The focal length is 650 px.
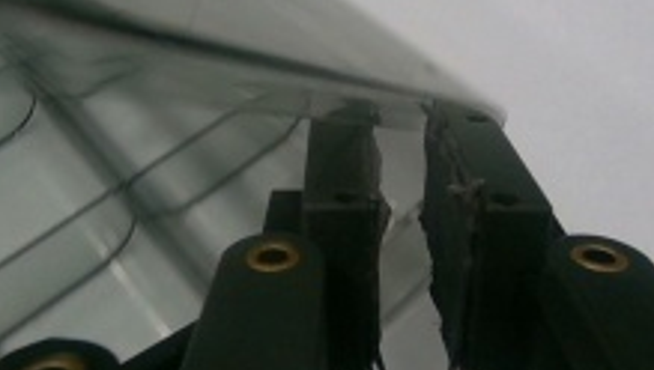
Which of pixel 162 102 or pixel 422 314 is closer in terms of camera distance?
pixel 422 314

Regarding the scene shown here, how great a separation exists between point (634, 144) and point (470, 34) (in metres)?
0.066

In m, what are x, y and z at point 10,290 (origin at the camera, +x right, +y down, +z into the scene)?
(-0.084, 0.028, 0.176)

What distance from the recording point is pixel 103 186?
0.194 meters

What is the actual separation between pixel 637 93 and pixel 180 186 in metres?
0.148

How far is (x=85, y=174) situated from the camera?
0.197 m

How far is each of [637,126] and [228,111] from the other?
5.07 inches

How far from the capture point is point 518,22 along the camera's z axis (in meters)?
0.227

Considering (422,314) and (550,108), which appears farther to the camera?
(550,108)

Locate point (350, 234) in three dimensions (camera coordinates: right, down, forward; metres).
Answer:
(0.003, 0.006, 0.077)

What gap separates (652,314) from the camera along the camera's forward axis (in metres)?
0.064

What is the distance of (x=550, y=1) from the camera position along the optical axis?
233 millimetres

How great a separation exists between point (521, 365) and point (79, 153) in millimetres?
160

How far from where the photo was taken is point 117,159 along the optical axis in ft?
0.653

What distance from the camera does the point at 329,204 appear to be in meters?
0.076

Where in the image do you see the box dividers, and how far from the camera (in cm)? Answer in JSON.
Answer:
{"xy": [1, 204], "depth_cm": 19.1}

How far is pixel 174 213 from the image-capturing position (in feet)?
0.619

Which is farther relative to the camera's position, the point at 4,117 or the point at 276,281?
the point at 4,117
